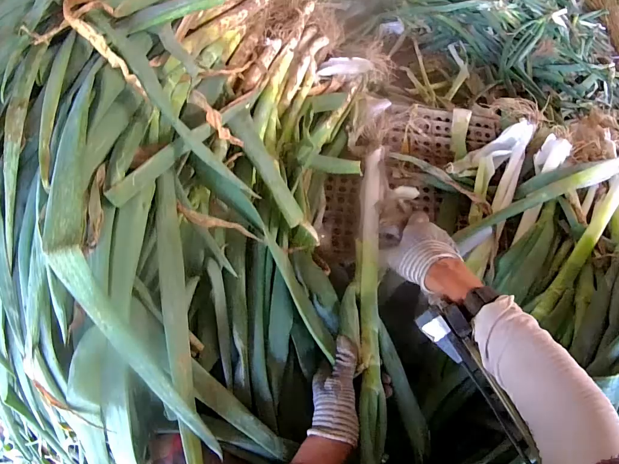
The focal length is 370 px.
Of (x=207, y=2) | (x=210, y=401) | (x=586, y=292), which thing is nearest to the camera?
(x=207, y=2)

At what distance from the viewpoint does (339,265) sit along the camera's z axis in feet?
1.957

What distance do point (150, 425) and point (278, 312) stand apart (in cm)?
21.1

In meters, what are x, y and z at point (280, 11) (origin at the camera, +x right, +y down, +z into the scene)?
(-0.076, -0.427, 0.636)

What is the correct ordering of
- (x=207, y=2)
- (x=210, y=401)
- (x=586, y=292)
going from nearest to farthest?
1. (x=207, y=2)
2. (x=210, y=401)
3. (x=586, y=292)

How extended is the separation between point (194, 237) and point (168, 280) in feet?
0.250

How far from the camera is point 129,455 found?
0.294 meters

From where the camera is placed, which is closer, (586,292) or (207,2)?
(207,2)

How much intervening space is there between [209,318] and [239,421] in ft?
0.395

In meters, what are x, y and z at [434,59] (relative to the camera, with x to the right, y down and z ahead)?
(0.405, -0.594, 1.114)

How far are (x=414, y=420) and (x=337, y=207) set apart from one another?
1.196 feet

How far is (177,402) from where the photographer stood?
0.975 ft

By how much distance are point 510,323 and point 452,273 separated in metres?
0.091

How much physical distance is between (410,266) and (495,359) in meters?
0.151

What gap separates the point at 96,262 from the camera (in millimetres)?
294

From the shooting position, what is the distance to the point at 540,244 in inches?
19.07

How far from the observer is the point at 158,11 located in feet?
0.985

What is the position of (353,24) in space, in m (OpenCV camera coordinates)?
(0.134, -0.785, 1.239)

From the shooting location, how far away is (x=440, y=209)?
0.607 metres

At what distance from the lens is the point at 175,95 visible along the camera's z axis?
44.1cm

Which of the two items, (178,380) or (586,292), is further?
(586,292)

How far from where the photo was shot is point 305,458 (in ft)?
1.133

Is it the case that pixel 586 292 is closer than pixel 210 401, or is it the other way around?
pixel 210 401
